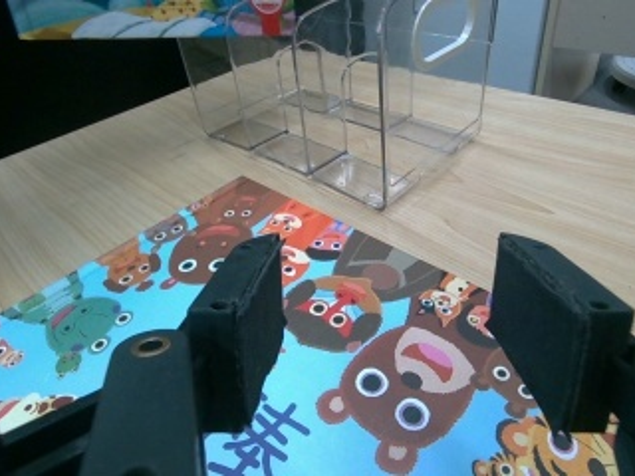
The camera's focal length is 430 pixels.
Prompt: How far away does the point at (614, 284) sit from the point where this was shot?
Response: 23.3 centimetres.

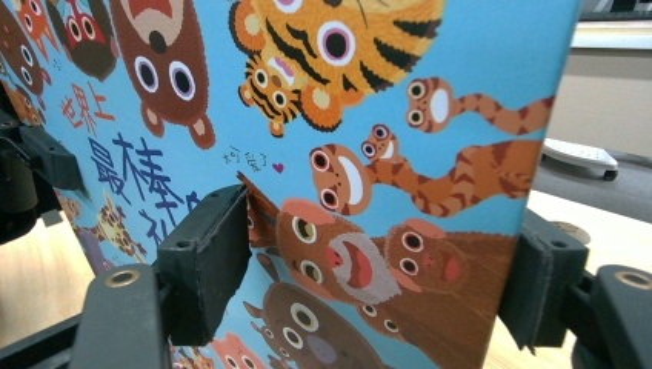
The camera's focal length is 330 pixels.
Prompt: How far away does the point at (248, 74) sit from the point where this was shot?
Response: 8.1 centimetres.

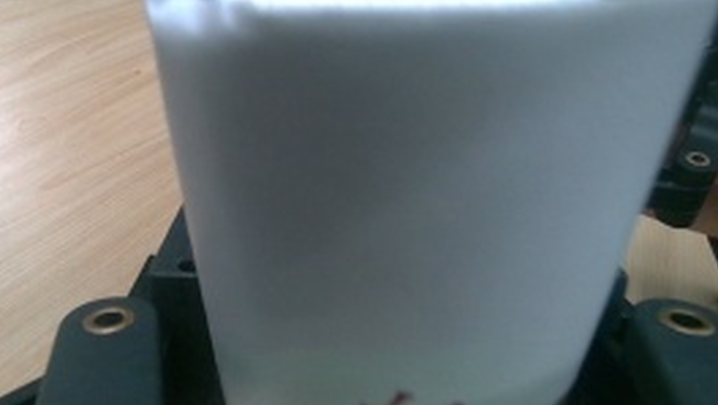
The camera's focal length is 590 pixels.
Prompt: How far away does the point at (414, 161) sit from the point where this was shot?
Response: 4.2 centimetres.

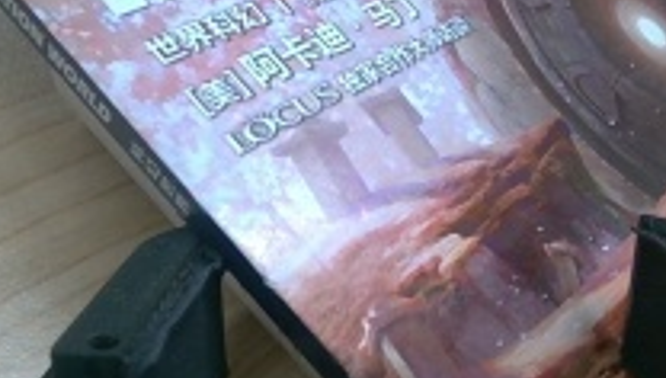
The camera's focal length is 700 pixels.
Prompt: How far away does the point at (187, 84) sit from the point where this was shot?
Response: 9.8 centimetres.

